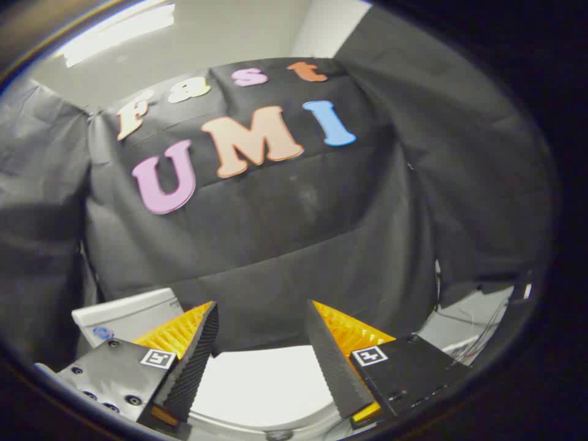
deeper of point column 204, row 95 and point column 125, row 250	Point column 204, row 95.
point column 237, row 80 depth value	724 mm.
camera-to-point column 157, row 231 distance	657 mm.
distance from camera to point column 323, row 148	769 mm.
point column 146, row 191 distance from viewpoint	660 mm.
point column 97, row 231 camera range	557 mm.
